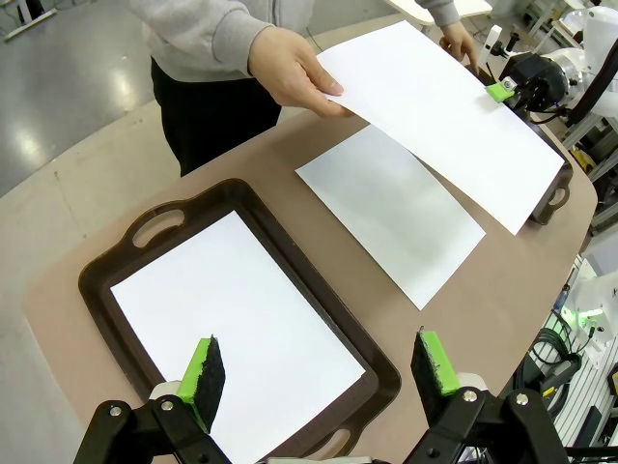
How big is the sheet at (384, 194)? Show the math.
Physical span: about 29.3 cm
Opposite edges: (339, 144), (453, 272)
Span in the image = sqrt((453 - 339)^2 + (272 - 144)^2) = 171 px
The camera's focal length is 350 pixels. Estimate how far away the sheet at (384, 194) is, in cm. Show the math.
Depth = focal length * physical span / span in the image = 350 * 29.3 / 171 = 60.0 cm
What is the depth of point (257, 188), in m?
0.532
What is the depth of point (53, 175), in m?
1.352
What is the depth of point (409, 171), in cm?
60.6
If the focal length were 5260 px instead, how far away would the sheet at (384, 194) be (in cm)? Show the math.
Depth = focal length * physical span / span in the image = 5260 * 29.3 / 171 = 901.3 cm
